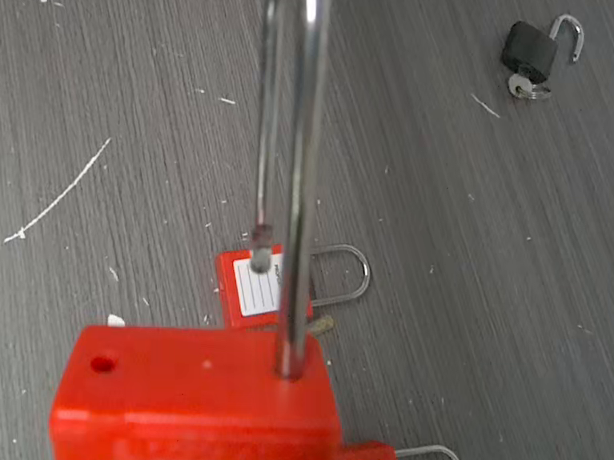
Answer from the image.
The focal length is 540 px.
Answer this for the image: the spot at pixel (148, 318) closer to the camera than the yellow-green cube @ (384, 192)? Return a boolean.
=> This photo doesn't show any yellow-green cube.
If I'm looking through this camera, how far away is the spot at pixel (76, 73)? Use a full sentence.
=> The camera's distance to the spot at pixel (76, 73) comes out to 11.6 inches.
depth of the red padlock @ (196, 449)
Use a full sentence.
=> The red padlock @ (196, 449) lies at roughly 2.8 inches from the camera.
